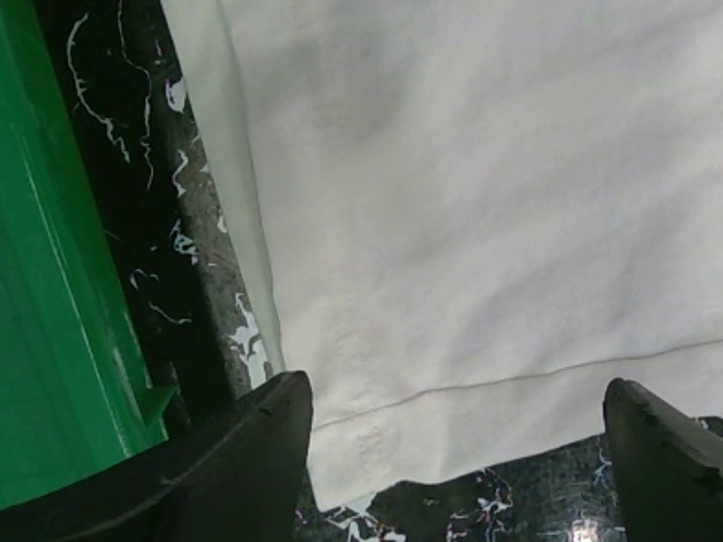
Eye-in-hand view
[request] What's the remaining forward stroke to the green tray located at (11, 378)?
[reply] 4.3 centimetres
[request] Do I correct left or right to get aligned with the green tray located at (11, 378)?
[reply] left
